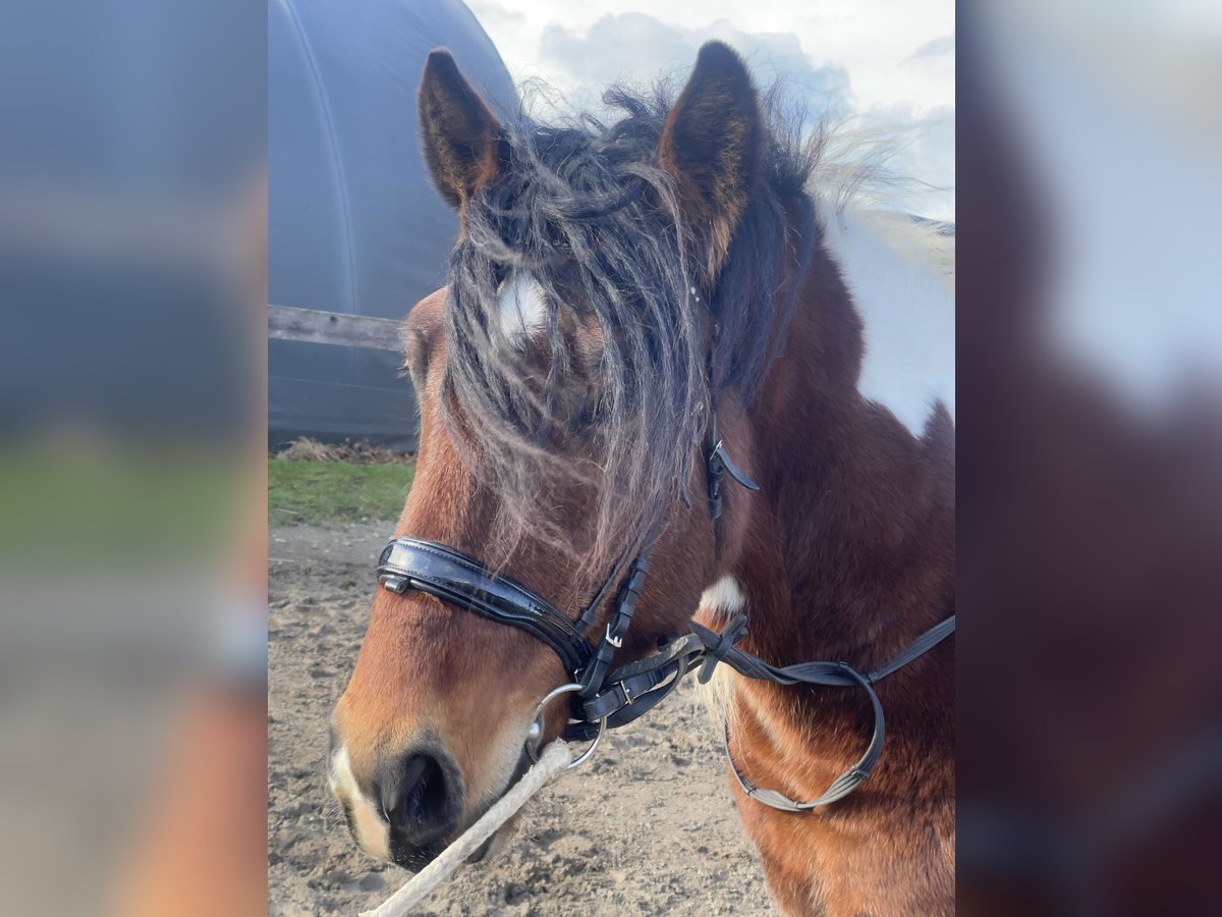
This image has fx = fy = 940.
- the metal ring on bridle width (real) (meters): 0.070
